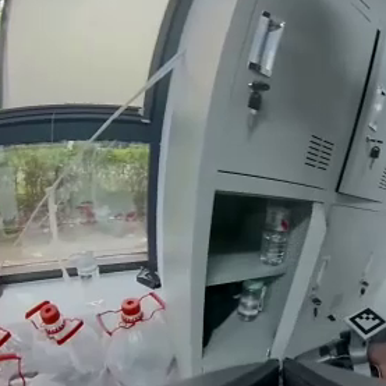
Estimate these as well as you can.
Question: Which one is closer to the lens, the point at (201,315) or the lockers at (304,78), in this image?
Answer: That would be the lockers at (304,78).

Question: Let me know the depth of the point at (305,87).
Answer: Looks like 34.2cm.

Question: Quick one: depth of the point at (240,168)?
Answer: Estimated at 35.2cm.

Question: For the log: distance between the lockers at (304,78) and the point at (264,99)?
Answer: My estimate is 9.4cm.

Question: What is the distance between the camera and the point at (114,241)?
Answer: The depth is 111.8cm.

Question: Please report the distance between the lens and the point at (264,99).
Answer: Somewhere near 33.4cm.

